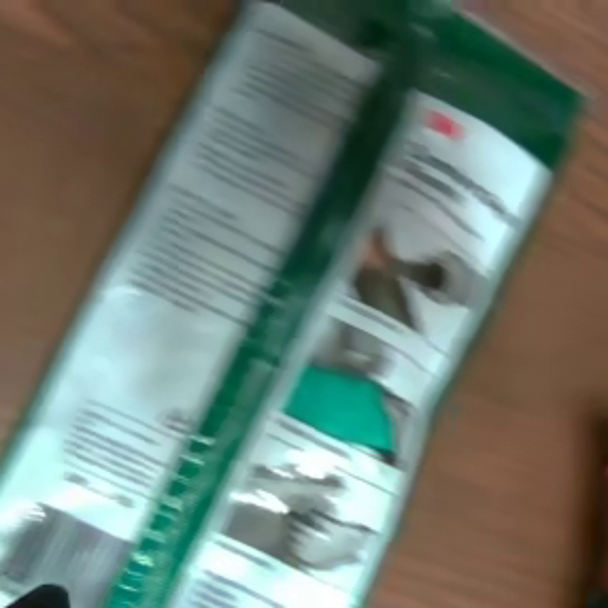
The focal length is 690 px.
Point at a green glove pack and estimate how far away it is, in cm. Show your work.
Location: (194, 496)
Endpoints: (90, 294), (419, 458)
Size in the image = √((419 − 90)² + (458 − 294)²) = 368 px
True size ≈ 13.2 cm
Distance from the camera = focal length × true size / size in the image = 690 × 13.2 / 368 = 24.8 cm
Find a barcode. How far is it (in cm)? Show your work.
Location: (62, 551)
Endpoints: (17, 533), (110, 586)
Size in the image = √((110 − 17)² + (586 − 533)²) = 107 px
True size ≈ 3.5 cm
Distance from the camera = focal length × true size / size in the image = 690 × 3.5 / 107 = 22.6 cm
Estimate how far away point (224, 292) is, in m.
0.242
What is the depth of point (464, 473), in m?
0.280
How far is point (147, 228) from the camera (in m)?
0.239
